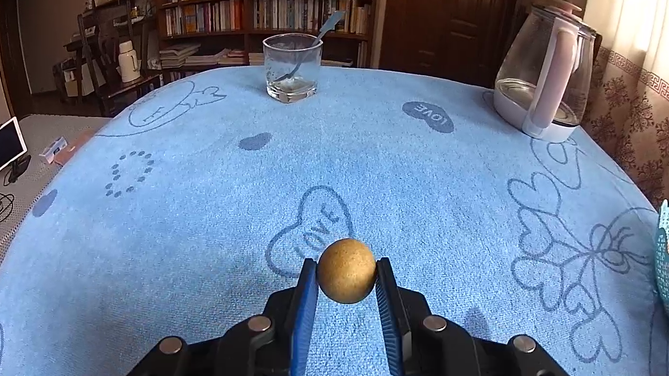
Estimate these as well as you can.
[INFO] the blue tablecloth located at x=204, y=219 z distance from camera: 19.9 cm
[INFO] which farther the spoon vs the small round tan fruit: the spoon
[INFO] width of the small round tan fruit in scene: 2.3 cm
